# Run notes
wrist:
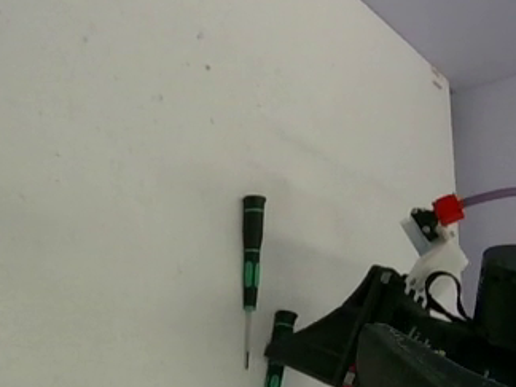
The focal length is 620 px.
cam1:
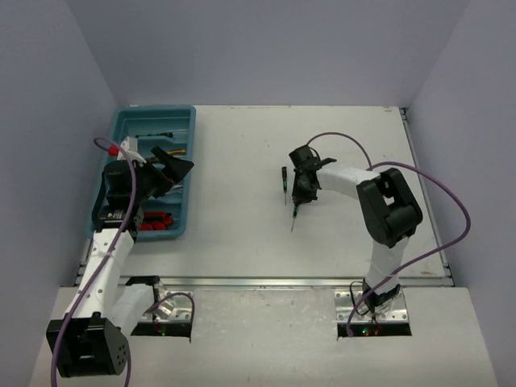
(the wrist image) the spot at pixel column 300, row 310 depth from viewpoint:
57.5 centimetres
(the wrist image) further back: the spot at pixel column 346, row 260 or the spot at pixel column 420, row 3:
the spot at pixel column 420, row 3
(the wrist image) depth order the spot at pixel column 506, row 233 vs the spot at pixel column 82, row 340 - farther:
the spot at pixel column 506, row 233
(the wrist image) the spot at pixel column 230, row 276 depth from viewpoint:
50.7 centimetres
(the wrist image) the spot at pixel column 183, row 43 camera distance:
51.9 centimetres
